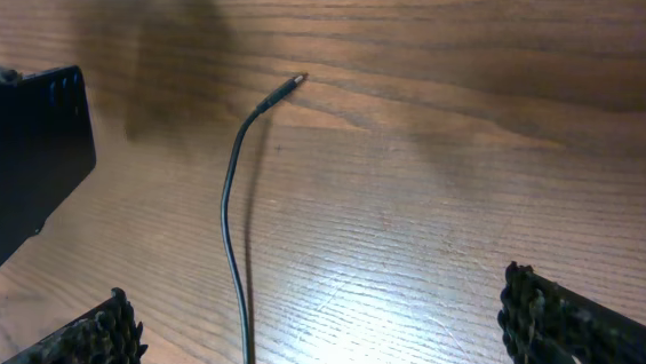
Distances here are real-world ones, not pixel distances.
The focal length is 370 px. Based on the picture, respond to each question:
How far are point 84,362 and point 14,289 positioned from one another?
38.1cm

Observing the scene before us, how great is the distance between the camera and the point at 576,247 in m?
0.188

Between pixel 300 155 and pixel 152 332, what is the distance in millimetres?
182

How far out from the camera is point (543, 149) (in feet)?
0.644

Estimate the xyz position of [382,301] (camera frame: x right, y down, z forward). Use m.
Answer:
(0.035, 0.070, 0.220)

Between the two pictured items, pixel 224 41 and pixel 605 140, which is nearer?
pixel 605 140

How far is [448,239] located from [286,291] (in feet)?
0.352

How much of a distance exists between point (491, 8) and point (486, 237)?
0.126 m

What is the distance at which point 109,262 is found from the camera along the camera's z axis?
30.2cm

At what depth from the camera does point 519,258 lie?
7.75 inches

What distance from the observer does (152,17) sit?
0.987ft

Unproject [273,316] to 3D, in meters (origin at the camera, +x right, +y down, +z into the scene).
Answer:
(-0.033, 0.089, 0.245)

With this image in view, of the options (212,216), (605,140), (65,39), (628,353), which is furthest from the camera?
(65,39)

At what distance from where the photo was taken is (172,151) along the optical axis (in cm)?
28.5

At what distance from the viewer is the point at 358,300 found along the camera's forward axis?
226 millimetres

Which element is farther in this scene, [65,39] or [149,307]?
[65,39]

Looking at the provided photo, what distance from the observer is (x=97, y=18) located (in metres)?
0.326

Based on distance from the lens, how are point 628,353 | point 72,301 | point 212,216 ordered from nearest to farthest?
point 628,353 → point 212,216 → point 72,301

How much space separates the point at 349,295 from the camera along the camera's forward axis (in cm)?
22.8

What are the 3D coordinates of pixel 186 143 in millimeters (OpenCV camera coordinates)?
(-104, -29, 280)

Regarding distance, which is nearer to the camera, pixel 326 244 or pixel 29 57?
pixel 326 244

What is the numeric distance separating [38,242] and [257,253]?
0.791 feet

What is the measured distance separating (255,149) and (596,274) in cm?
20.5
